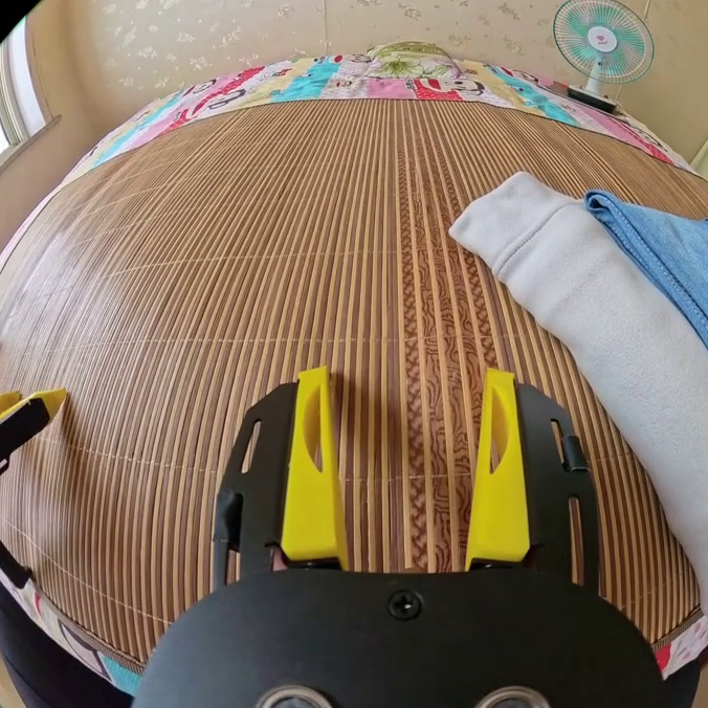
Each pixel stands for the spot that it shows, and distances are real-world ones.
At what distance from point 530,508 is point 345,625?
5.2 cm

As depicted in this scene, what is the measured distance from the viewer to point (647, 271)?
4.38 inches

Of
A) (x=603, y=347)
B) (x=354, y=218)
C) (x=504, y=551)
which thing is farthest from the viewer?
(x=354, y=218)

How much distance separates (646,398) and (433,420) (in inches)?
4.36

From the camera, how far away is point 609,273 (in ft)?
0.36

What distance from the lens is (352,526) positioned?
0.12 metres

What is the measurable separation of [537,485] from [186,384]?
181 mm

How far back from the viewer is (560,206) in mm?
135

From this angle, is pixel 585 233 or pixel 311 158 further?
pixel 311 158

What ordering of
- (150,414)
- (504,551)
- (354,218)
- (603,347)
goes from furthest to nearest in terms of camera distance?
1. (354,218)
2. (150,414)
3. (603,347)
4. (504,551)

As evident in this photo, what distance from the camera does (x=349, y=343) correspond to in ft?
0.55

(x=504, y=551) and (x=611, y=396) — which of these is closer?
(x=504, y=551)

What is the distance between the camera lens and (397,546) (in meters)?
0.11

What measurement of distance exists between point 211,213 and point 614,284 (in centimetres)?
32.6

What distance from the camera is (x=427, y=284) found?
187 millimetres

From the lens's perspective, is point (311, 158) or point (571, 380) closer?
point (571, 380)

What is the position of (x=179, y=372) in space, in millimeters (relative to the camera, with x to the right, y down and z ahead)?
(-109, 9, 169)

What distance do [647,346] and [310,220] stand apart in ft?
0.81

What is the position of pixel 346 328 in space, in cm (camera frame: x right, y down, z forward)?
(-0.5, -1.5, 17.3)

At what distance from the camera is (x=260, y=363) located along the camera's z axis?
166 mm

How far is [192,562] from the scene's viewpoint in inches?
4.44

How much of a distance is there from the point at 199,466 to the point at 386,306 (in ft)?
0.46

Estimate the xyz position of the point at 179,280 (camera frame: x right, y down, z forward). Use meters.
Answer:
(-0.140, -0.059, 0.213)
